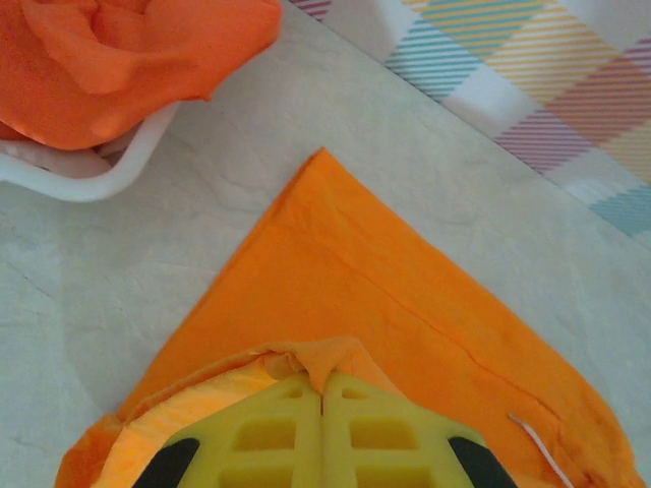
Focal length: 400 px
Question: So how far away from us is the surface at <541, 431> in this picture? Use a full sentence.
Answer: The surface at <541, 431> appears at a camera distance of 16.2in.

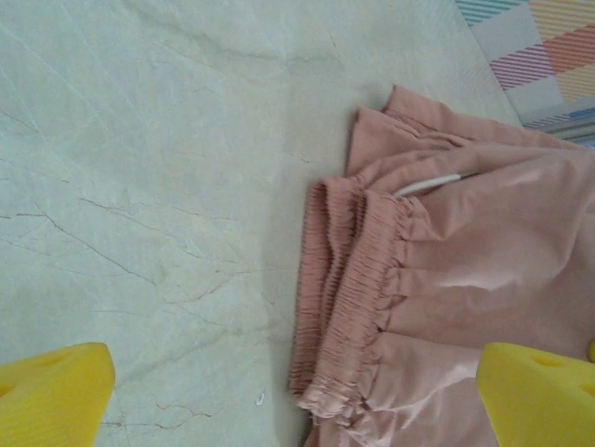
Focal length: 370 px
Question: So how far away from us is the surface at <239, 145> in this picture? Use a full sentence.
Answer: The surface at <239, 145> appears at a camera distance of 9.2in.

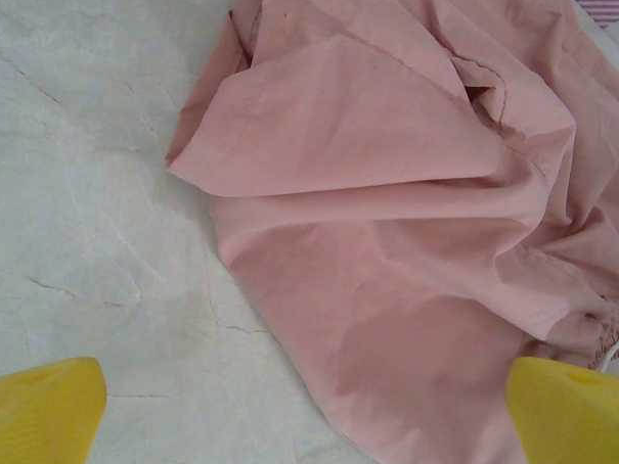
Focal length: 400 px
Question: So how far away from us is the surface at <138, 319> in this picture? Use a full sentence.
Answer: The surface at <138, 319> appears at a camera distance of 9.0in.

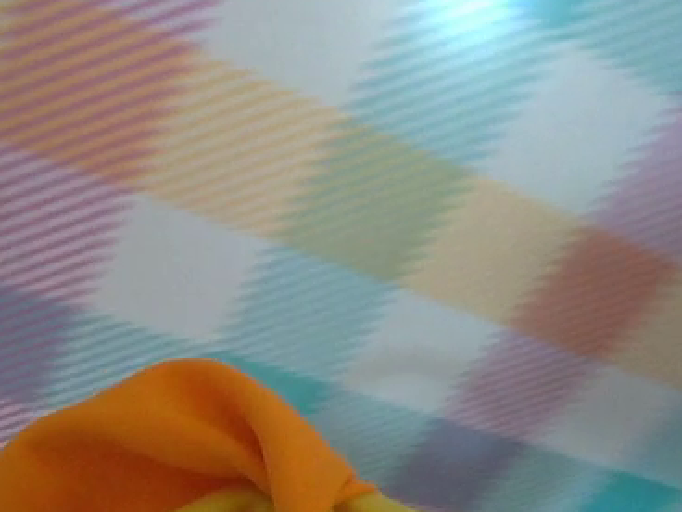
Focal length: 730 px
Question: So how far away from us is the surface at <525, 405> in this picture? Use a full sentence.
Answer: The surface at <525, 405> appears at a camera distance of 21.5in.

